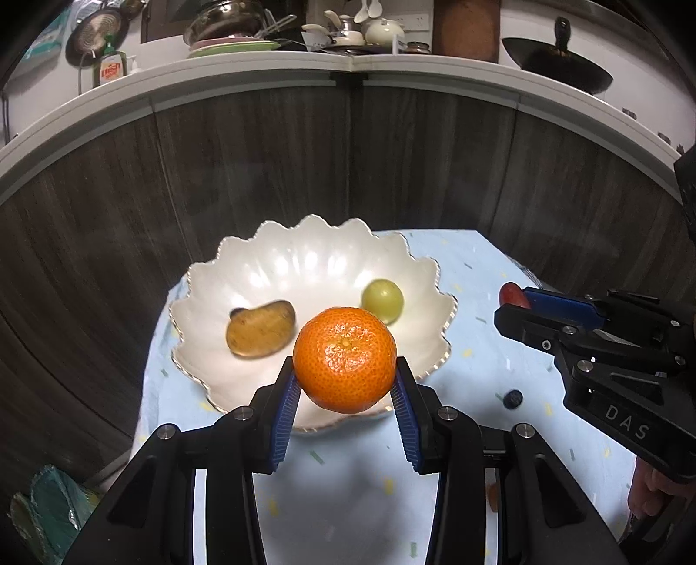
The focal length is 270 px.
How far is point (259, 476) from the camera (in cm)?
18.0
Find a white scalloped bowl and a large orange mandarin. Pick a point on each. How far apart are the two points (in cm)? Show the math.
White scalloped bowl: pixel (317, 265), depth ≈ 35.7 cm
Large orange mandarin: pixel (344, 353), depth ≈ 9.6 cm
Offset across the image ≈ 7.1 cm
Depth offset = 35.7 - 9.6 = 26.1 cm
Total distance = √(offset across the image² + depth offset²) = √(7.1² + 26.1²) = 27.0 cm
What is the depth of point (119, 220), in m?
0.30
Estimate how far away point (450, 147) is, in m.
0.43
